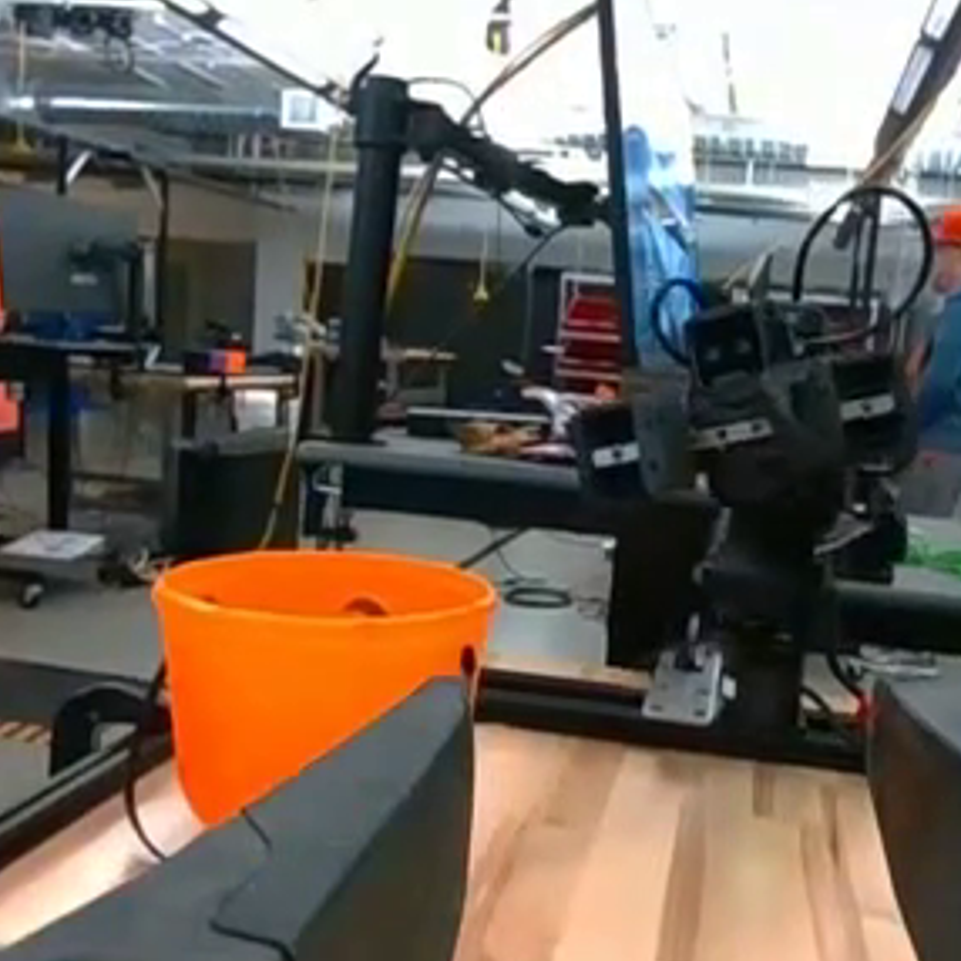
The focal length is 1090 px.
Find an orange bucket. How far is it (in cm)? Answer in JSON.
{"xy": [310, 633], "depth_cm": 51.4}
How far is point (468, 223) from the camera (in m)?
4.096
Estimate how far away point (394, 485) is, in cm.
116.0
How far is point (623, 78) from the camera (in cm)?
105.9
